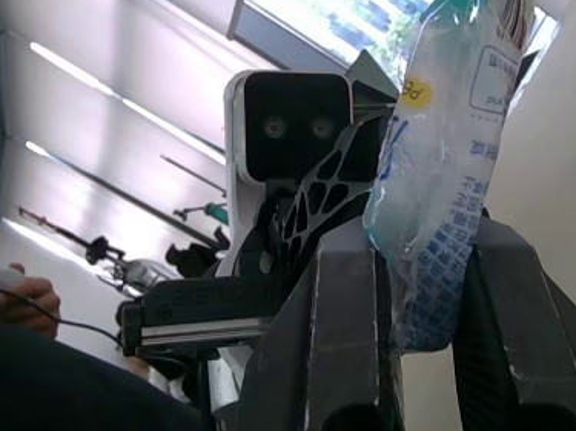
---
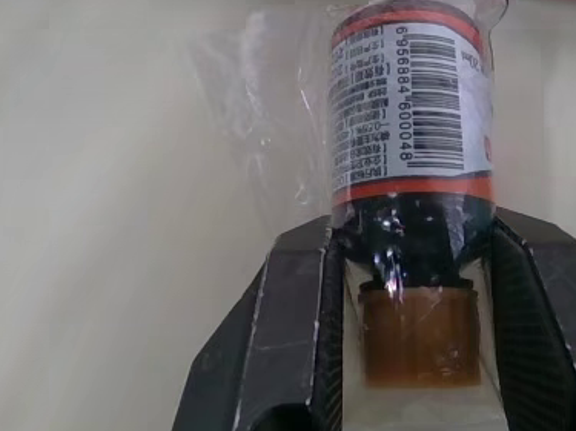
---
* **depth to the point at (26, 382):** 14 centimetres
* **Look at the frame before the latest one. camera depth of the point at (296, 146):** 25 centimetres
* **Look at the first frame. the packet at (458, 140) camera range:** 7 centimetres
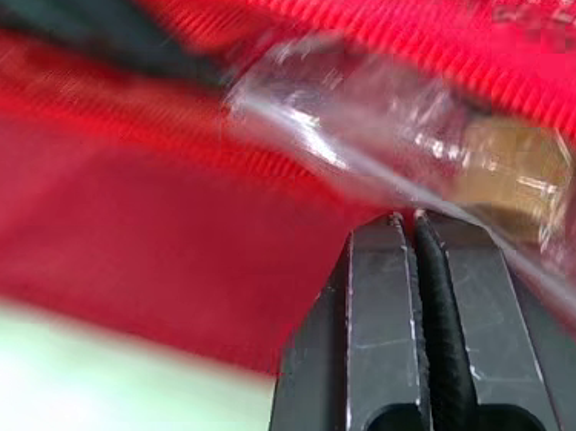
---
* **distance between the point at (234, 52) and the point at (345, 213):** 3 centimetres
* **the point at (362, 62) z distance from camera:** 10 centimetres
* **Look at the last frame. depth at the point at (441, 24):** 8 centimetres
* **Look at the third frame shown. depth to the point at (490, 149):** 9 centimetres
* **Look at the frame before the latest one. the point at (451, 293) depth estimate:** 8 centimetres
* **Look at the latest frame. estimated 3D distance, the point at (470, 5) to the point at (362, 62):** 2 centimetres
